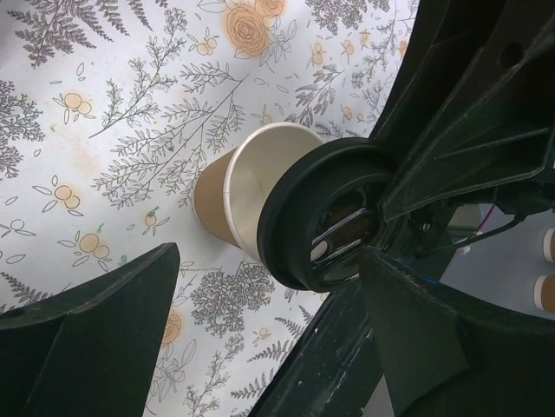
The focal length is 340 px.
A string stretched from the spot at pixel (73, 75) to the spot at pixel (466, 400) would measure 263 millimeters.
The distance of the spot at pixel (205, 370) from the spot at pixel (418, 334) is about 227 millimeters.
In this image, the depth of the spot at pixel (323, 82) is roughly 336 millimeters.
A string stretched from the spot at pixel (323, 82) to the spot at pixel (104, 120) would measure 206 millimeters.
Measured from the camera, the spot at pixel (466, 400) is 70 millimeters away.
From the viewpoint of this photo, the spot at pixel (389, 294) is 110 millimeters away.
